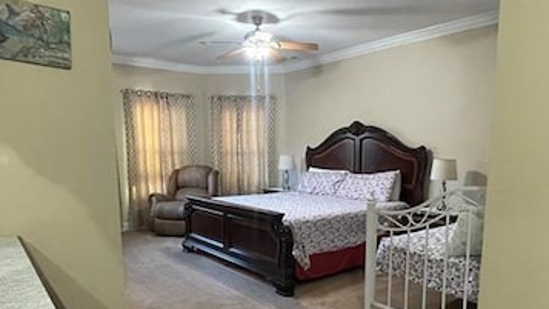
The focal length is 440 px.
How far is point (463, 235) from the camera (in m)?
2.730
